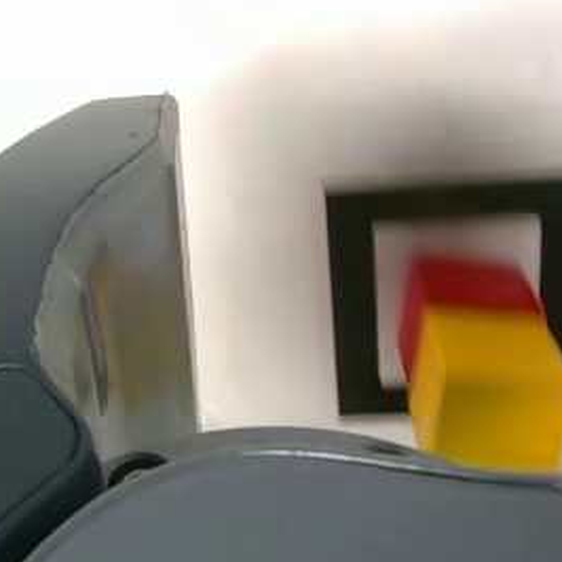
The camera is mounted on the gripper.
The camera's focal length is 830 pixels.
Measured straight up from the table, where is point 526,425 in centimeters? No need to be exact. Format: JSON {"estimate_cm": 8}
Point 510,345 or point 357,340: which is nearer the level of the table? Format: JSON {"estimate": "point 357,340"}
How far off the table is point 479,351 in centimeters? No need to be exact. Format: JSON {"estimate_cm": 6}
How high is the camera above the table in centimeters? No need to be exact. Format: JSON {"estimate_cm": 30}
